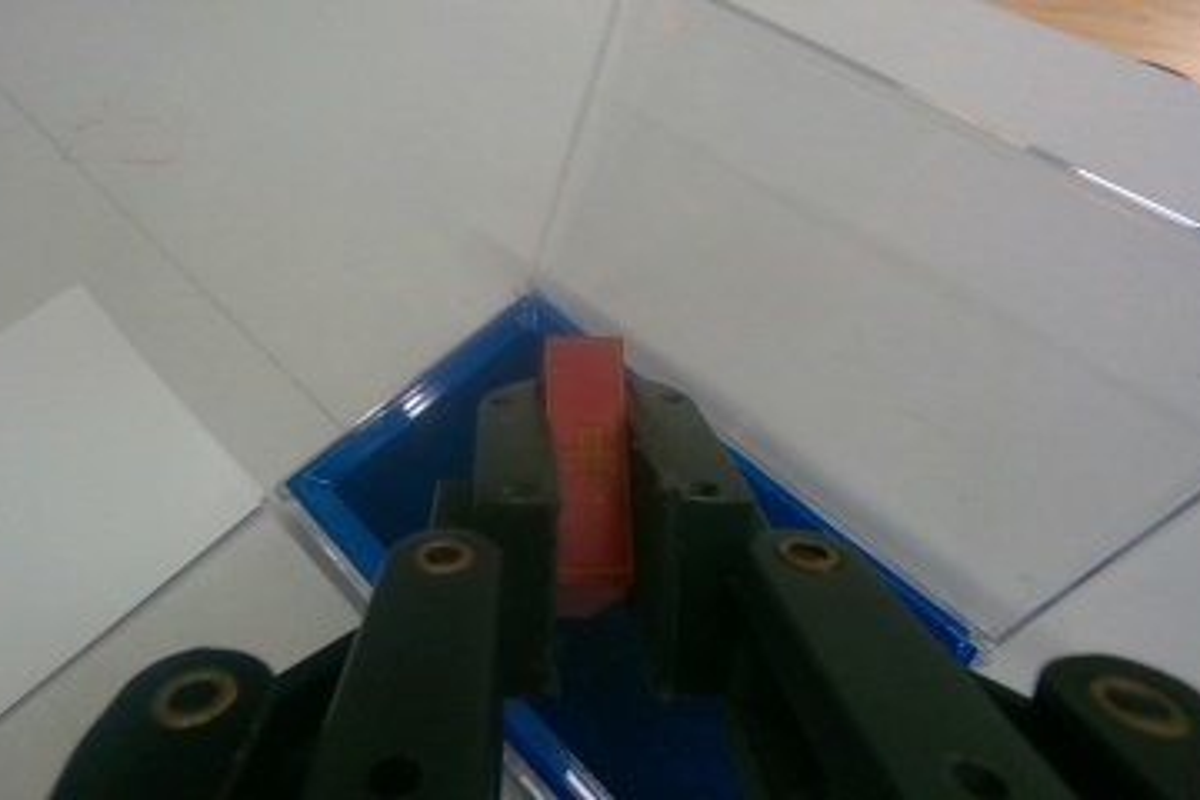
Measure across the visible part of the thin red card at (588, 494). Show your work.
Actual size ≈ 3.9 cm
Edge pixels: (585, 337), (591, 610)
Apparent size = √((591 - 585)² + (610 - 337)²) = 273 px
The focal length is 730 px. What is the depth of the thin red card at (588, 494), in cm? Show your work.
Depth = focal length × actual size / apparent size = 730 × 3.9 / 273 = 10.4 cm
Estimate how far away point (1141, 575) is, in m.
0.17
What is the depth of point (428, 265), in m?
0.23
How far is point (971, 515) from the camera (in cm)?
17.7
